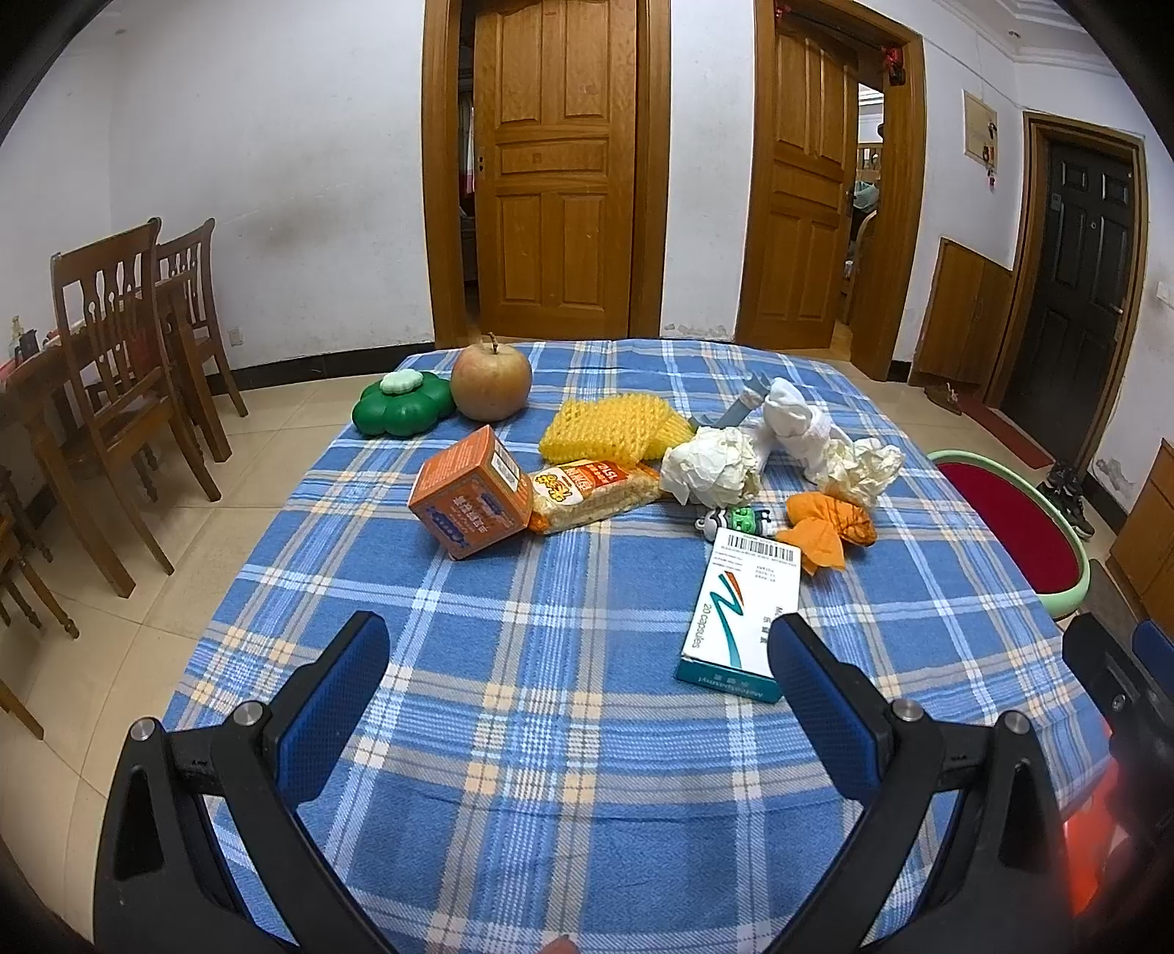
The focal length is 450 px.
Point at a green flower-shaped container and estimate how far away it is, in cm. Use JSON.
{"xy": [401, 415], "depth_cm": 34.1}
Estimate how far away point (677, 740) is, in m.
0.16
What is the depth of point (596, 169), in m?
1.64
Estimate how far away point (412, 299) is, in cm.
172.8
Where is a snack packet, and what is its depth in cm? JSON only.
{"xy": [580, 492], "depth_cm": 26.1}
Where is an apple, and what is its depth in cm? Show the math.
Location: (491, 376)
Edges: (454, 399), (527, 360)
Apparent span = sqrt((527 - 454)^2 + (399 - 360)^2) = 83 px
True span: about 6.7 cm
Distance from the camera = focal length * true span / apparent span = 450 * 6.7 / 83 = 36.3 cm
